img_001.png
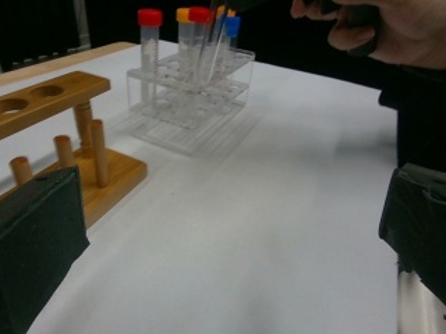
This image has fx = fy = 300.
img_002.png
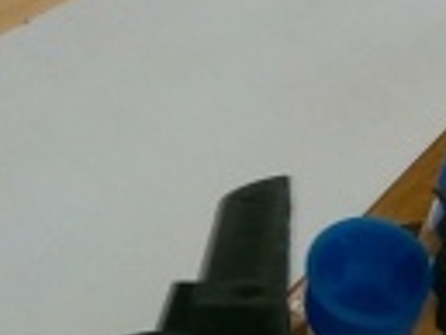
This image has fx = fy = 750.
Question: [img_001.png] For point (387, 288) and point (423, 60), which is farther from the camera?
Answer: Point (423, 60).

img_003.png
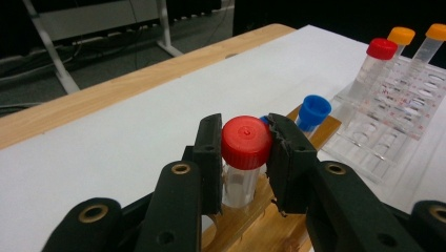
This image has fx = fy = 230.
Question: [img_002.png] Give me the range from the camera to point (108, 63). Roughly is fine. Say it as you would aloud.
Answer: Thirty-three centimetres.

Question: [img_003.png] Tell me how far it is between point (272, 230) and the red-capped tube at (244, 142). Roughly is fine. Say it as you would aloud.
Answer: Thirteen centimetres.

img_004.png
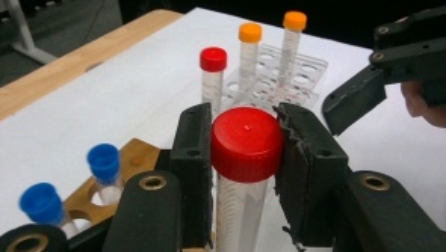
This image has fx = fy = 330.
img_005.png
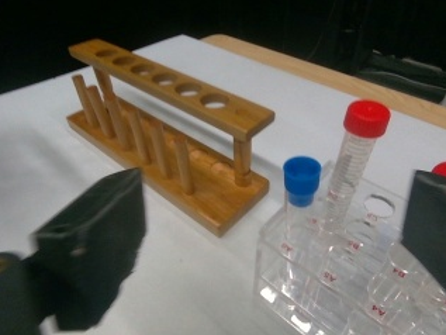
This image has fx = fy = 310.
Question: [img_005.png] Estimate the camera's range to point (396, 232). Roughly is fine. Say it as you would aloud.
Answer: Sixteen centimetres.

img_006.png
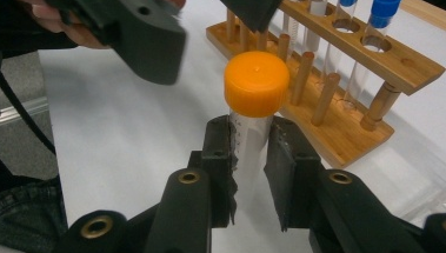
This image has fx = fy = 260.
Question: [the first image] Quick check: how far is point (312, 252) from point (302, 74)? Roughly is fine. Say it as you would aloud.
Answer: Forty-three centimetres.

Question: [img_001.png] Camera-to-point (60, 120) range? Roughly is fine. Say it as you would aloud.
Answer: Thirty-four centimetres.

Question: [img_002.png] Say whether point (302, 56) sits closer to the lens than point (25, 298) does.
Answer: No.

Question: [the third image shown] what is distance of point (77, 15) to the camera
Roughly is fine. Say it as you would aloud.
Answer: One hundred thirty-six centimetres.

